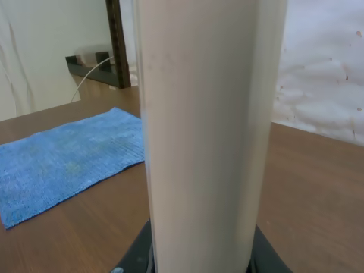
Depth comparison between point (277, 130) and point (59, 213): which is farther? point (277, 130)
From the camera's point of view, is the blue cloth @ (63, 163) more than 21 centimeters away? yes
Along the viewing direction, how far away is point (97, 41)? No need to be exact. roughly 147 centimeters
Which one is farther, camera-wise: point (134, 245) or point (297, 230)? point (297, 230)
